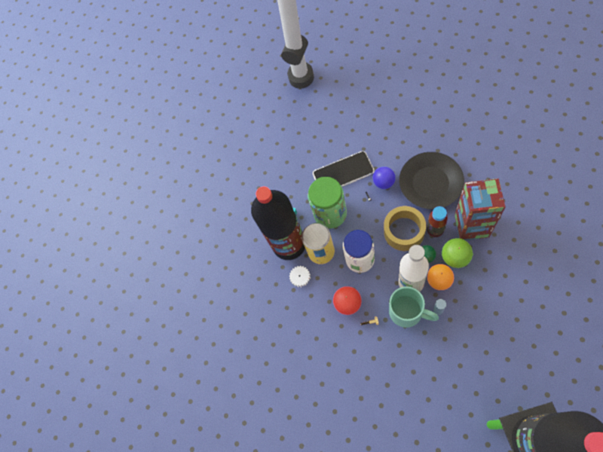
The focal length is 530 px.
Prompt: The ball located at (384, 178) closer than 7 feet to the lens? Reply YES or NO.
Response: YES

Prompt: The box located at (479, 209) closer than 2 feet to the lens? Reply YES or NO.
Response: NO

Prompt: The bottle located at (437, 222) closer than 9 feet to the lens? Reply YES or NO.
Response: YES

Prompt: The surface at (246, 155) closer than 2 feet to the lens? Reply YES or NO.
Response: NO

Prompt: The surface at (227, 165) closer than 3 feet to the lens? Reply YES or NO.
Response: NO

